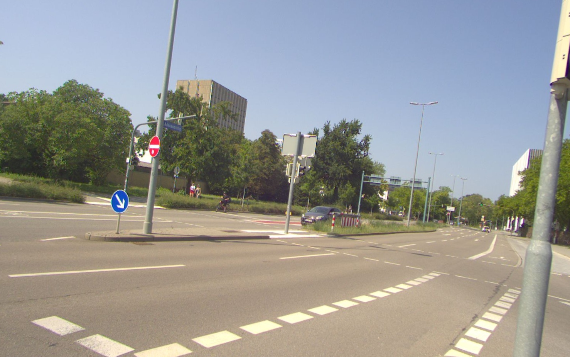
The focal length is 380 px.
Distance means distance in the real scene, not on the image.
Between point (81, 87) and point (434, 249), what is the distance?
88.6 feet

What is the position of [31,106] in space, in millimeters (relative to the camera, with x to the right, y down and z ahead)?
(-17891, -4840, 26629)

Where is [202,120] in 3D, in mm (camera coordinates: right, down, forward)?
(-8719, -5836, 40213)

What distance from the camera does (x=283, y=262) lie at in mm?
9248

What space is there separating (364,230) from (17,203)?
18015 millimetres

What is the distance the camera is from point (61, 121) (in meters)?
25.4

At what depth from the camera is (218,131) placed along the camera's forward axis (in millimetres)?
45780

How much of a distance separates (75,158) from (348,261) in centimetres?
2255

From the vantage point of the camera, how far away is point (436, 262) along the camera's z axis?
1340 cm

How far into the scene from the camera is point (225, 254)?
9.34 m

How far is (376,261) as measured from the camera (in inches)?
457

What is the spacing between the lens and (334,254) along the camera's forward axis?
1203 cm

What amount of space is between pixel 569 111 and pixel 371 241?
16.8m

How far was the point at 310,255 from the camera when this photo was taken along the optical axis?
36.6 feet

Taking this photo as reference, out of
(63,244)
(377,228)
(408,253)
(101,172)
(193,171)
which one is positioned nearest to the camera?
(63,244)

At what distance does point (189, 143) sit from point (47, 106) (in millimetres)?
15103

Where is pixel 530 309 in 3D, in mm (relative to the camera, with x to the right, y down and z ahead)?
(4846, 2487, 7540)

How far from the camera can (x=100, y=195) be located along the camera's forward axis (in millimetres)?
27871

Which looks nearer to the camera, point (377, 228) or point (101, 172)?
point (377, 228)

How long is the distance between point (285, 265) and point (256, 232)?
781 centimetres

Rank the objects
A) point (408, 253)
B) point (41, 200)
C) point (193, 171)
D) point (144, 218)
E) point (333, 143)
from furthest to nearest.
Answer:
point (333, 143)
point (193, 171)
point (41, 200)
point (144, 218)
point (408, 253)

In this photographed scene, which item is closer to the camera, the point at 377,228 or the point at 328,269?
the point at 328,269

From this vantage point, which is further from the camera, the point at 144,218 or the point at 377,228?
the point at 377,228
